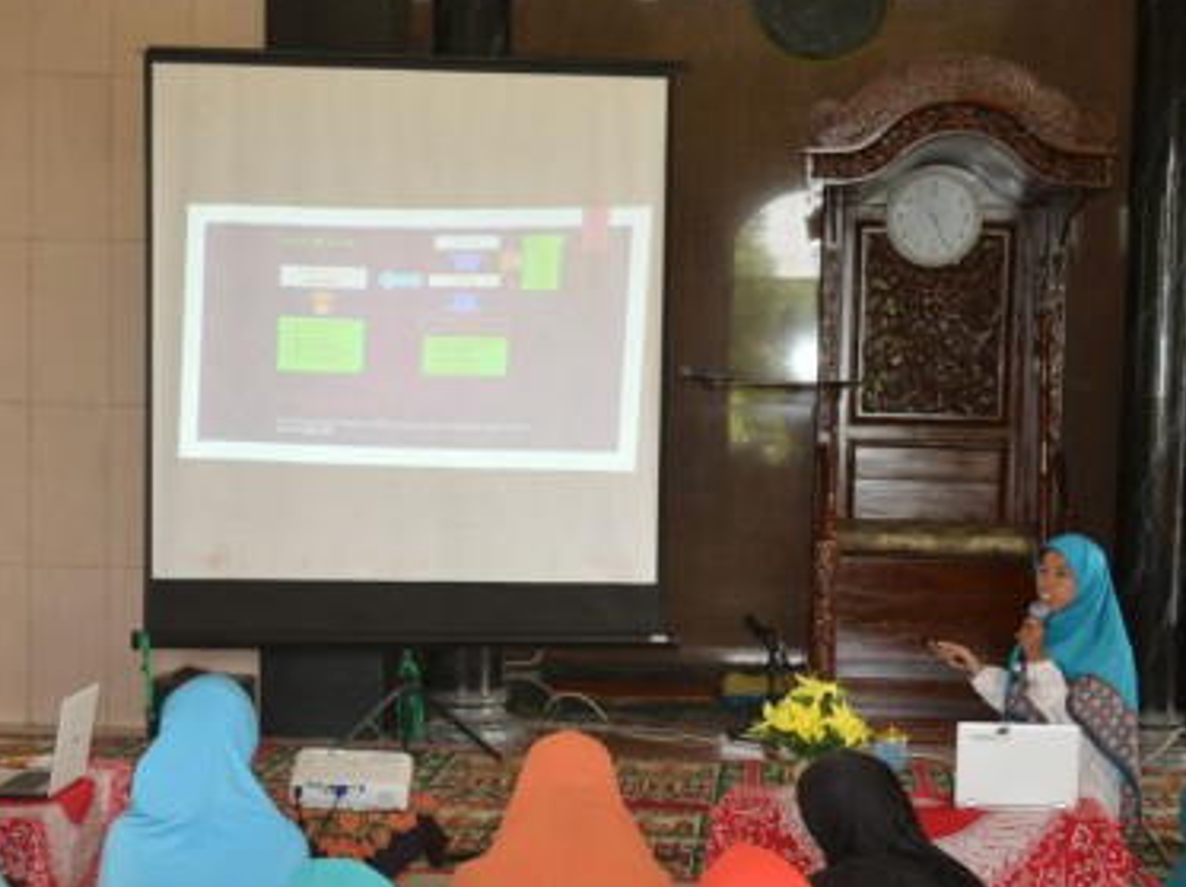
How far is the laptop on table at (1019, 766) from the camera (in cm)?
444.5
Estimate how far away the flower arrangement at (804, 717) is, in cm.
478.9
